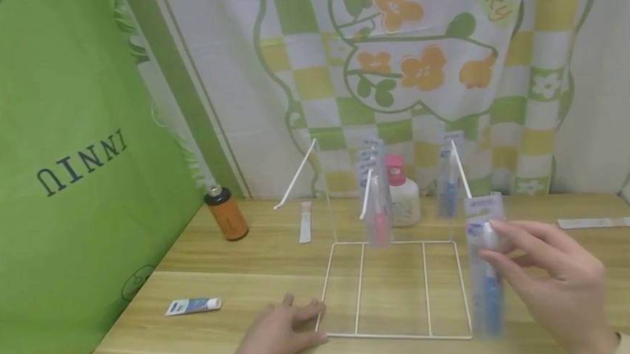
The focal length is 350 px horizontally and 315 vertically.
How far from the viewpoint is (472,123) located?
2.132ft

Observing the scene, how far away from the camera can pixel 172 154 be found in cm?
90.3

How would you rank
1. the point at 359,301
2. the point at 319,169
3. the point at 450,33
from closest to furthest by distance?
the point at 450,33
the point at 359,301
the point at 319,169

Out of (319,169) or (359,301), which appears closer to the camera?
(359,301)

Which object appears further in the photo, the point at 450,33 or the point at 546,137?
the point at 546,137

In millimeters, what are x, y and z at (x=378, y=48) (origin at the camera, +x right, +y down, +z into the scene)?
(112, -250, 590)

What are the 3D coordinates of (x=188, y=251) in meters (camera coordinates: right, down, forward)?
(-0.286, 0.187, 0.873)

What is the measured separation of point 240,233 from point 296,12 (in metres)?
0.543

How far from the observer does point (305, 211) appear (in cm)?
88.3

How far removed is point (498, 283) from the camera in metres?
0.403

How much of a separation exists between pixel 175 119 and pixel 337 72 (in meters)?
0.425

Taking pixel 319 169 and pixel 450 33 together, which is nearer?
pixel 450 33

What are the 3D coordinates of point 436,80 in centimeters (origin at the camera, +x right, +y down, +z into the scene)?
(22.3, -19.6, 61.0)

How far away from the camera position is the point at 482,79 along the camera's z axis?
0.577 meters

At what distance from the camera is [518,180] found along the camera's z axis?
746 mm

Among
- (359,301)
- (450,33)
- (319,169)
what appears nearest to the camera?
(450,33)

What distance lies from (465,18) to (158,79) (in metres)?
0.642

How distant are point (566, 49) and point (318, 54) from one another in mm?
437

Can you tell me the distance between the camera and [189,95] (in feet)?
2.602

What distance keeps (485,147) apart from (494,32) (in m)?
0.290

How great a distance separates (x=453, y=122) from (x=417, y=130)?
7.9 centimetres

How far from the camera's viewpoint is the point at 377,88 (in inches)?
25.34

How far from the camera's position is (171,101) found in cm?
81.9
